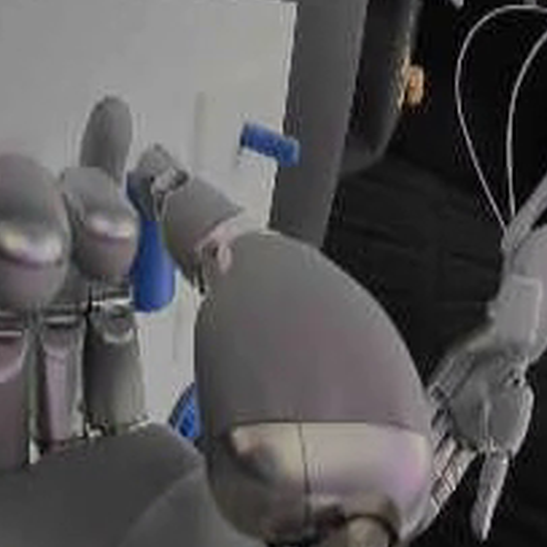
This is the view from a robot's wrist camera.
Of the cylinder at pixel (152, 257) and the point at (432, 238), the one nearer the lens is the cylinder at pixel (152, 257).
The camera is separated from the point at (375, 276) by 1982mm.
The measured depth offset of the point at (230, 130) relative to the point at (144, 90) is 90mm.
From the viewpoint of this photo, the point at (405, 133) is 3472mm away.
